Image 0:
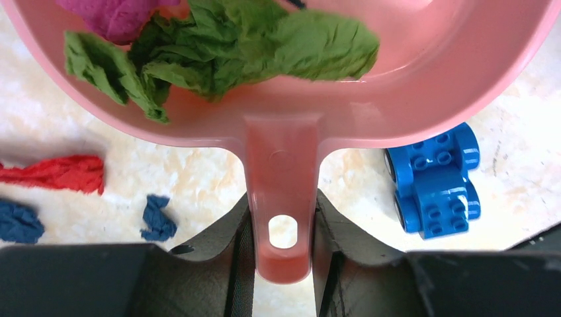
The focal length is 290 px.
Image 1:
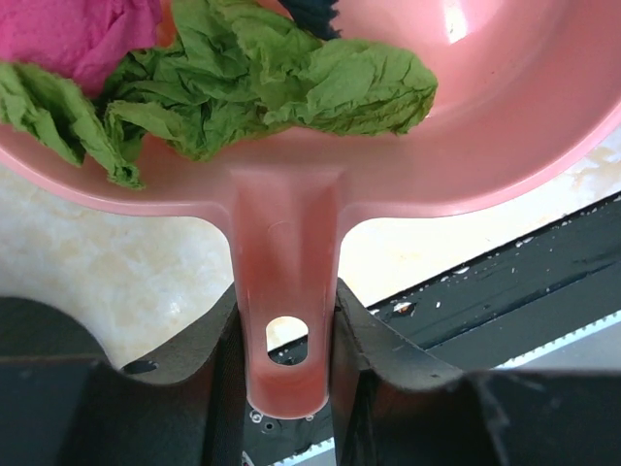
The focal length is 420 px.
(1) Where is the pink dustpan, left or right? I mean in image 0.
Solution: Right.
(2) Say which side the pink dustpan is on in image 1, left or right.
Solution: Right.
